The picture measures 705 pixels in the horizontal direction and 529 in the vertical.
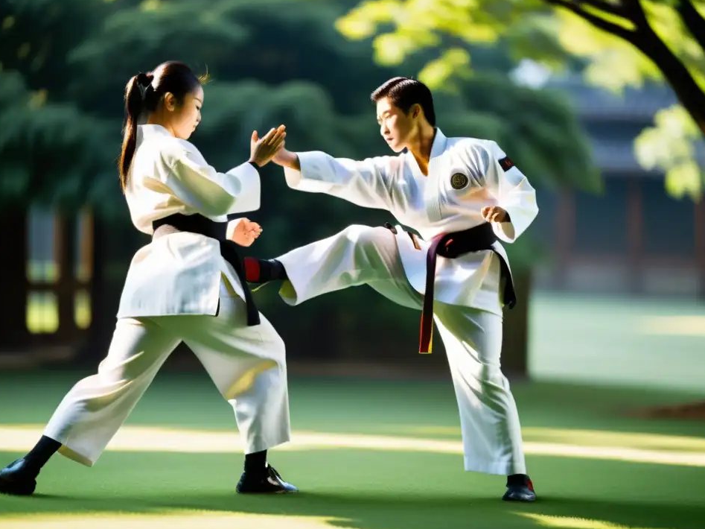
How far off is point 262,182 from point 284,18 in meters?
1.96

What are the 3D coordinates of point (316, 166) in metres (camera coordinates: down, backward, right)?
(-0.35, -8.28, -0.13)

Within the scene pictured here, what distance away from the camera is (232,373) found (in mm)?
8047

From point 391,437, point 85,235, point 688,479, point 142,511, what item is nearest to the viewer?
point 142,511

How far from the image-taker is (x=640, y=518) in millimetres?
7472

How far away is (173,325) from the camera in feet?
25.8

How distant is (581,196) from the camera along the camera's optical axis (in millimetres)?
49022

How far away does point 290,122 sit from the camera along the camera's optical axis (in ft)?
55.5

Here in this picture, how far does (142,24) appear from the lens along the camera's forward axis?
17525 millimetres

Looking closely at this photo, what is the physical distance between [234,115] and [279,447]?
644 centimetres

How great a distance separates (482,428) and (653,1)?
24.1 feet

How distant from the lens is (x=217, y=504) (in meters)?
7.77

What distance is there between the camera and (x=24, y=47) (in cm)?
1862

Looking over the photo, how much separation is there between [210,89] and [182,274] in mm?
9836

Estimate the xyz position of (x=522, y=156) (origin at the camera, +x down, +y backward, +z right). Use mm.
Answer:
(-847, -17999, 1337)

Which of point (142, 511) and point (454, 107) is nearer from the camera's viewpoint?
point (142, 511)

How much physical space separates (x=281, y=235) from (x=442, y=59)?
182 cm

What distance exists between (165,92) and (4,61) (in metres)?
10.8

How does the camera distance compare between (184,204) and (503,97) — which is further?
(503,97)

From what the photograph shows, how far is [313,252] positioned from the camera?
808 centimetres

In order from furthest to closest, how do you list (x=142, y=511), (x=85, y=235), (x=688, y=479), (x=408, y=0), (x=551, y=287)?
(x=551, y=287), (x=85, y=235), (x=408, y=0), (x=688, y=479), (x=142, y=511)

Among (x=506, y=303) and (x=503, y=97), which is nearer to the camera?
(x=506, y=303)

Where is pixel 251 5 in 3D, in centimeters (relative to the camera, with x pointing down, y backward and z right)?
(-212, -1876, -83)
